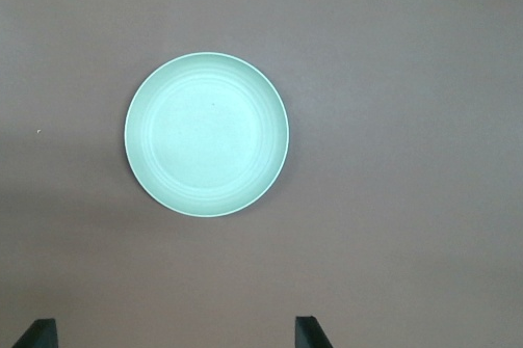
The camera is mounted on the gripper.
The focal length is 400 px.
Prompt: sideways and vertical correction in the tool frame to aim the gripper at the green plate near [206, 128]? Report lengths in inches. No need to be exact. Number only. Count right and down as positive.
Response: [1, -3]

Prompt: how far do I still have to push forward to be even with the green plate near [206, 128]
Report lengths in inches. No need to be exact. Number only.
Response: 16

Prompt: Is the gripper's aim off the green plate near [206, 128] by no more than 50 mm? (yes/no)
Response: no

